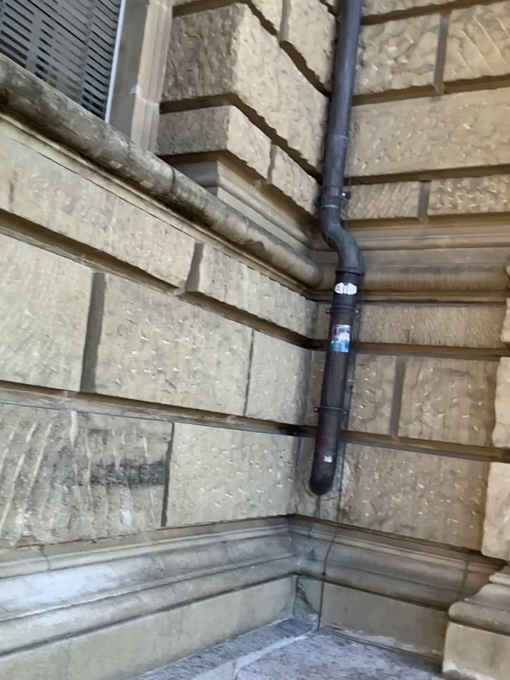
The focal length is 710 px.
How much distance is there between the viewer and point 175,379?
2.94 metres

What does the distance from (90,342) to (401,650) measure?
2.25 meters

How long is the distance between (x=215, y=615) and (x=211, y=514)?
440 mm

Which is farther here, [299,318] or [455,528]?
[299,318]

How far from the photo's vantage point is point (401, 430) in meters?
3.88

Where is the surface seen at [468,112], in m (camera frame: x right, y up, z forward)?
(1.19, 1.27, 4.08)

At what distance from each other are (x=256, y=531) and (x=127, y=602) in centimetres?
117

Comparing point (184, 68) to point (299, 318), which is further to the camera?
point (299, 318)

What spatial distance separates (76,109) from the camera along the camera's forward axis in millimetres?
2346

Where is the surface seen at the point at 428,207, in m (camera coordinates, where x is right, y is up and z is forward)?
(0.98, 0.75, 4.09)

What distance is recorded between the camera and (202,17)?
3650 mm

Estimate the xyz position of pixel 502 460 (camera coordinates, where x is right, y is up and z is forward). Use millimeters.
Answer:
(1202, -586, 3482)

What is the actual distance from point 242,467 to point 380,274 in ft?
4.62

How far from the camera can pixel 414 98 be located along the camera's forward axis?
4.25 m

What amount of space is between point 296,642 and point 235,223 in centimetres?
202

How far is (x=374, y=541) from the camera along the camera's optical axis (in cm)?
387

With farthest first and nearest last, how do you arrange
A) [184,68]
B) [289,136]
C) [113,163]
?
1. [289,136]
2. [184,68]
3. [113,163]

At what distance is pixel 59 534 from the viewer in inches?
93.0

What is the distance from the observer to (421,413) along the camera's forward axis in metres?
3.82

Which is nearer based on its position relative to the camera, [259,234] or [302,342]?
[259,234]

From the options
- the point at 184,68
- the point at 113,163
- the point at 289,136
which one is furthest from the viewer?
the point at 289,136

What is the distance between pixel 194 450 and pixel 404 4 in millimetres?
3030

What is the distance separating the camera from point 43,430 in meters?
2.28
